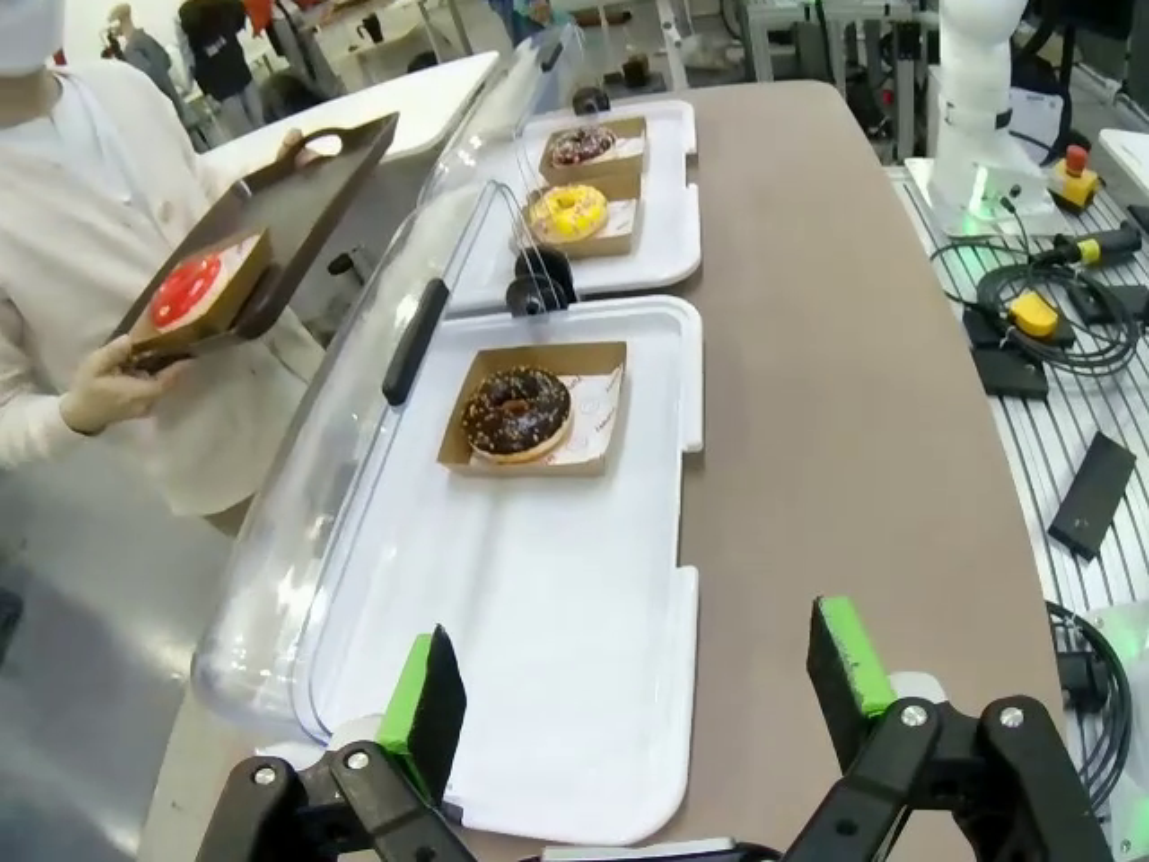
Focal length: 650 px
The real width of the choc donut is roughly 3.6 in.
